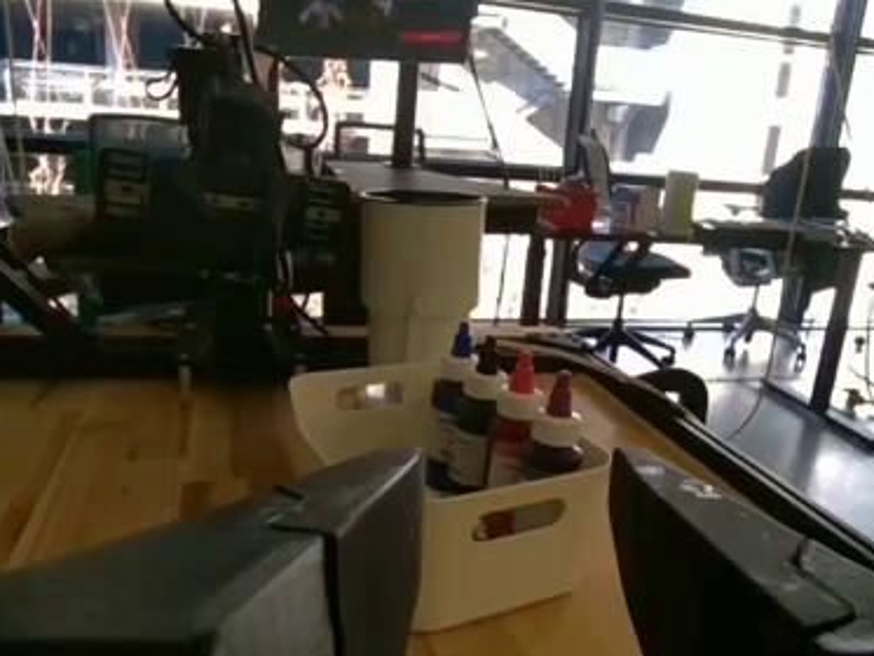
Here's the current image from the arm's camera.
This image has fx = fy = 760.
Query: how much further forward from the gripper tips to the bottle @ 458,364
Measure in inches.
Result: About 15.8 inches, forward only.
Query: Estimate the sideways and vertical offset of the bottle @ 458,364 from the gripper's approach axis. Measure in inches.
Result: The gripper should go 0.4 inches to the left and 5.7 inches down.
